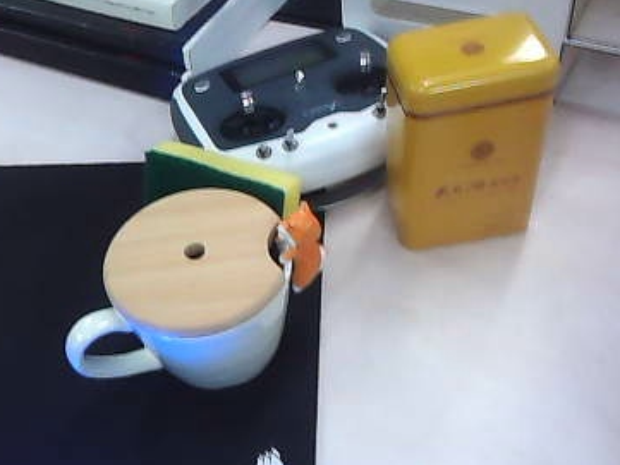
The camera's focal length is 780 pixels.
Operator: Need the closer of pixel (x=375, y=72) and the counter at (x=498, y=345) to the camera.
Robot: counter at (x=498, y=345)
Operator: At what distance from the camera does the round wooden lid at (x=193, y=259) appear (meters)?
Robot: 0.423
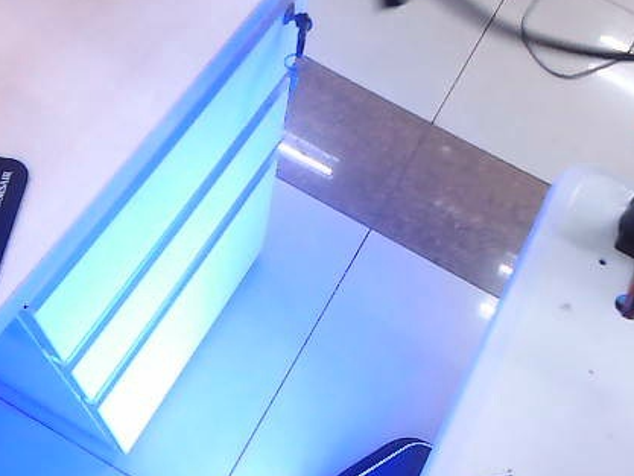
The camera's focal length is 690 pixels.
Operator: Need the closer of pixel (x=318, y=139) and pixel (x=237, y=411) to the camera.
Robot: pixel (x=237, y=411)
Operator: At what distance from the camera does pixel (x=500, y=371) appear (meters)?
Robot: 0.473
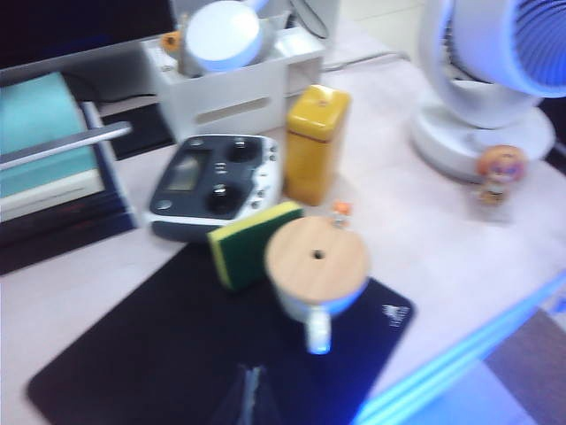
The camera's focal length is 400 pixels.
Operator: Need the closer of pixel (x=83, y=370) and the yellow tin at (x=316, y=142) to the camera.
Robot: pixel (x=83, y=370)
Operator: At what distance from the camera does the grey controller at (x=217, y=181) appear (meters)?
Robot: 0.502
